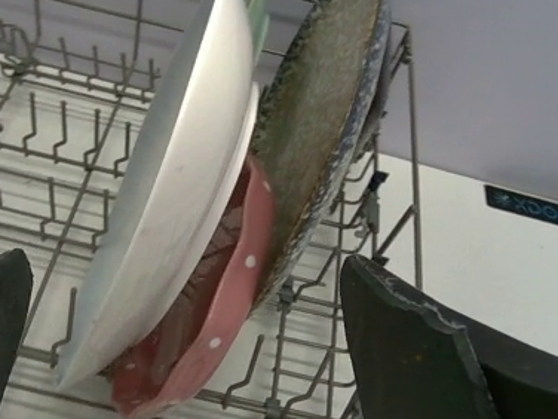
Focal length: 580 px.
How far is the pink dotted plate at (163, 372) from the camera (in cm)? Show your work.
Actual size: about 15.7 cm
Opposite edges: (130, 418), (273, 200)
Size in the image = sqrt((273 - 130)^2 + (418 - 200)^2) = 261 px
Distance from the camera = focal length * actual size / size in the image = 580 * 15.7 / 261 = 34.9 cm
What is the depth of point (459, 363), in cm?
8.4
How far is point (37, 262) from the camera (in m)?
0.496
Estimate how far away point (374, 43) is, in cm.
28.7
